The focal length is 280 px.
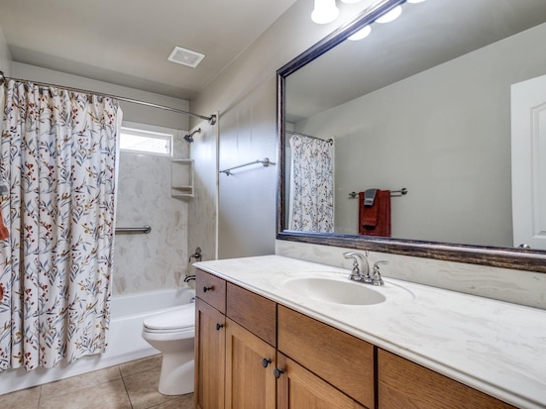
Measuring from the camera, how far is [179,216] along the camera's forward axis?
3189 mm

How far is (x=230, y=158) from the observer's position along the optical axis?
234cm

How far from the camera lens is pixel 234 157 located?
2.28 meters

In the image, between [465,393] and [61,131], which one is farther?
[61,131]

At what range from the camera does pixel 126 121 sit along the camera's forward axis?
2888 mm

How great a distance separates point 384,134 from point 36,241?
90.0 inches

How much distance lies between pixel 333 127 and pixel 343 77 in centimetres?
25

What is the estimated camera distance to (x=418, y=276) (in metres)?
1.06

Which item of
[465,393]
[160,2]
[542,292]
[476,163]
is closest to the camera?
[465,393]

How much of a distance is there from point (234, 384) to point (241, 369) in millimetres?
99

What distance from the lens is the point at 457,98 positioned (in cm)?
102

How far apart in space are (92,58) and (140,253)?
1.84m

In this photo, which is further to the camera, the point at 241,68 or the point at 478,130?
the point at 241,68

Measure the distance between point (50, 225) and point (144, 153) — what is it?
1.25m

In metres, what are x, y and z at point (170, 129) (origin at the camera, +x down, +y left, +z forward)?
(-0.85, 1.15, 3.15)

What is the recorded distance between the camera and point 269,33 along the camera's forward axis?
1.96 meters

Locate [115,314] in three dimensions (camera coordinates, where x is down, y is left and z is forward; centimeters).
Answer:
(106, 152, 269)

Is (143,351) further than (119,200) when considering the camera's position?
No

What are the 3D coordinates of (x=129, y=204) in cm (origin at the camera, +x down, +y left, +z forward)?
(0, 150, 291)

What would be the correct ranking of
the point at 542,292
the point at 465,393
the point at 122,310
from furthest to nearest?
the point at 122,310
the point at 542,292
the point at 465,393

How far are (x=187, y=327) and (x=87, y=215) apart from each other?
112cm

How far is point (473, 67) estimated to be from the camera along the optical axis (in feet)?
3.21

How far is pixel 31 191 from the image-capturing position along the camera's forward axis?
1.90 metres
